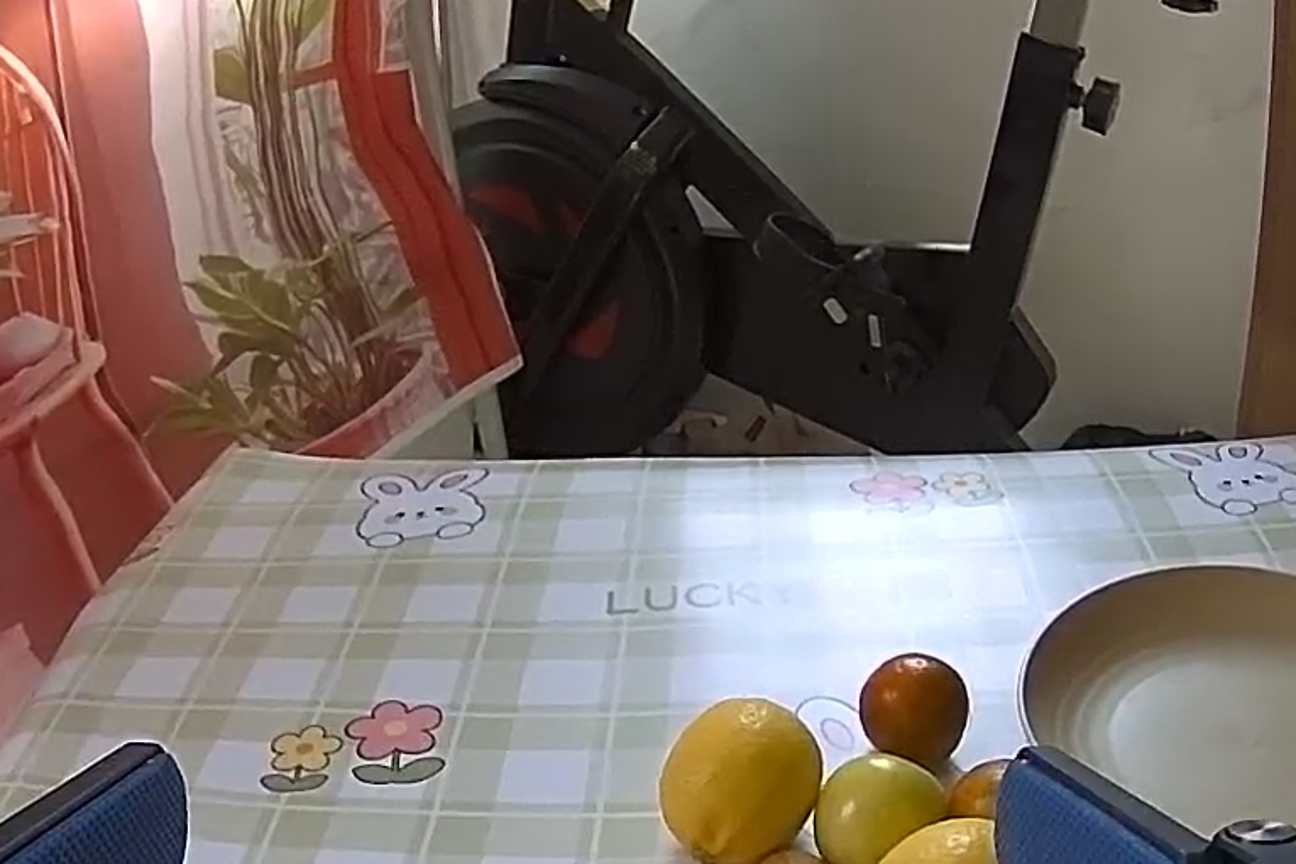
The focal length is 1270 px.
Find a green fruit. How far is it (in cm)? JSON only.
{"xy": [878, 793], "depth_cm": 40.9}
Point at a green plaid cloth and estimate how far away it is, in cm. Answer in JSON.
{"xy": [418, 687], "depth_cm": 55.6}
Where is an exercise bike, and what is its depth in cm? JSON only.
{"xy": [587, 153], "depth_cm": 139.1}
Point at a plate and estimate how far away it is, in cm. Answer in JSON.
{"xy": [1225, 694], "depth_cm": 47.8}
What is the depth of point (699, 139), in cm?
133.2
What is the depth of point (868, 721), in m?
0.473
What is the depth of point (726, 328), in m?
1.476
